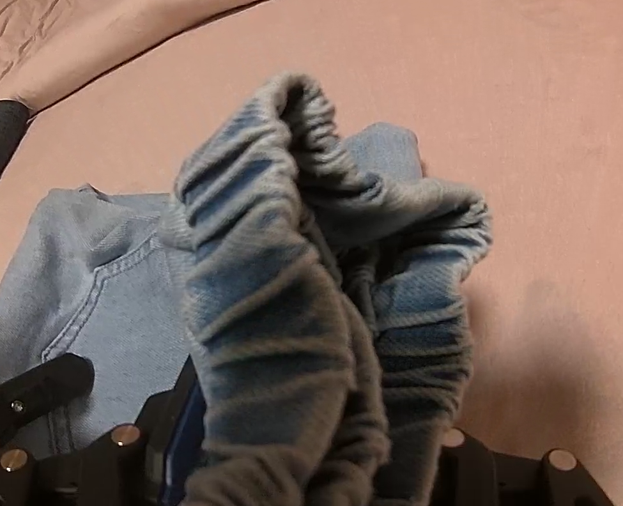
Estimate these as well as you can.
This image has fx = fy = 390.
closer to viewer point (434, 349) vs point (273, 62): point (434, 349)
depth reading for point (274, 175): 7.0 cm
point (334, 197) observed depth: 8.9 cm
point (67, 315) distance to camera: 16.2 cm
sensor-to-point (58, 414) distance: 13.8 cm
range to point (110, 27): 41.6 cm
